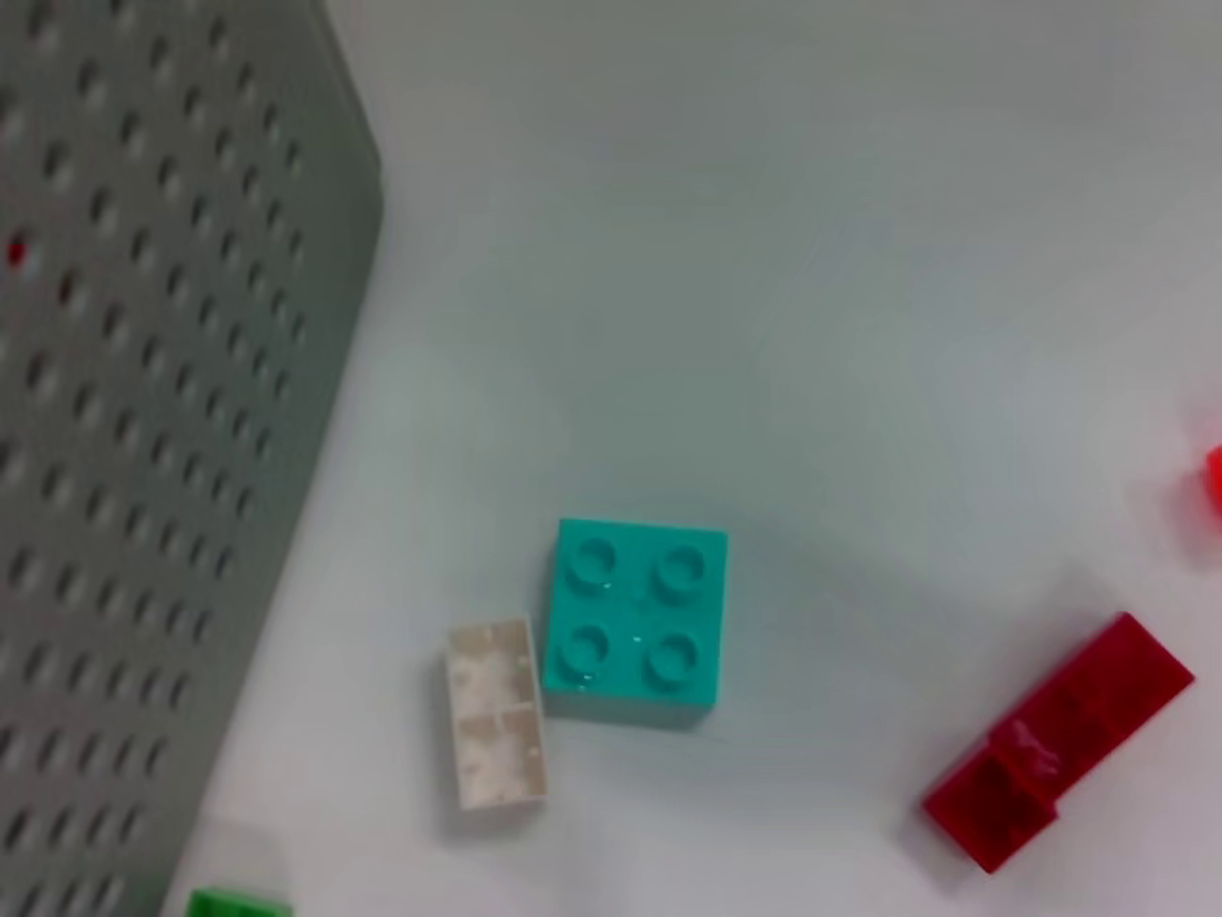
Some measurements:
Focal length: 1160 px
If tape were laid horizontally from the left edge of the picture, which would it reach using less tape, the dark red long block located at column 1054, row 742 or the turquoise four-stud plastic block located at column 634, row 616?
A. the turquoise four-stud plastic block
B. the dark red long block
A.
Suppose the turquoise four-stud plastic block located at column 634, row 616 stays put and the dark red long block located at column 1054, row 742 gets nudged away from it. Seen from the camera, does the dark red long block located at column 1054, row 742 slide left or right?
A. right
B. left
A.
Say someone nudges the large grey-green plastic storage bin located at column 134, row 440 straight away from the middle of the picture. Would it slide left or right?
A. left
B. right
A.
